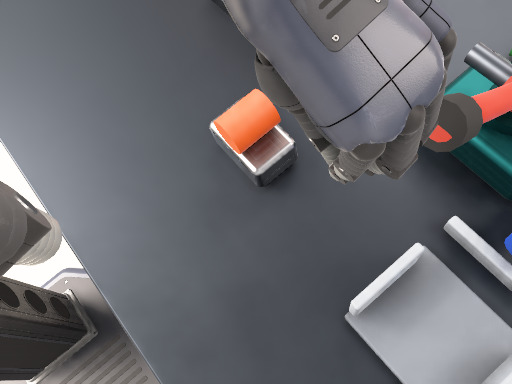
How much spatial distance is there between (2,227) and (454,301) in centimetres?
44.0

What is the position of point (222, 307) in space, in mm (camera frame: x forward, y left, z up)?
(487, 35, -121)

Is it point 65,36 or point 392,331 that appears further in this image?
point 65,36

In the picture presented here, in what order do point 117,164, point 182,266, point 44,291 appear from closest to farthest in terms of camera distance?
point 182,266 → point 117,164 → point 44,291

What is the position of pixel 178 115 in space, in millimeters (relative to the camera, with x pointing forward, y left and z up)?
(583, 97, 96)

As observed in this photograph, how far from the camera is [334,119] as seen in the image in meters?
0.195

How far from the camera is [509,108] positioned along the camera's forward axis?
37.3 centimetres

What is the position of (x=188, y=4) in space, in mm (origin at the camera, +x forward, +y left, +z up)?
(648, 94, 262)

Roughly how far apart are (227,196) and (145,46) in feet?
0.837

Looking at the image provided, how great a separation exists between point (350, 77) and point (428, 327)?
33.2cm

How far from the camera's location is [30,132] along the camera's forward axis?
60.8cm

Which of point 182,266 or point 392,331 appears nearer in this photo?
point 392,331

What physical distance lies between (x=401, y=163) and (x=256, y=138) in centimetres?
25.8

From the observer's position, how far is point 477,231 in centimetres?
47.6

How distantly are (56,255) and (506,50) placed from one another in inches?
50.74

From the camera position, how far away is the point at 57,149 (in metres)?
0.592

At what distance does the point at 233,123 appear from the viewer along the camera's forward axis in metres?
0.463

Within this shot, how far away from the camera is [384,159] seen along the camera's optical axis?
240mm

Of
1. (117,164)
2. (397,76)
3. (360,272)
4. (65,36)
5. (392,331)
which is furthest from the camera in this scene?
(65,36)

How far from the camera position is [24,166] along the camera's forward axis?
59.0 centimetres

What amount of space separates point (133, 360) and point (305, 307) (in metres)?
0.663

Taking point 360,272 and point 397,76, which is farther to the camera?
point 360,272

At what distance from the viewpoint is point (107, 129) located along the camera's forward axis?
1.941 ft
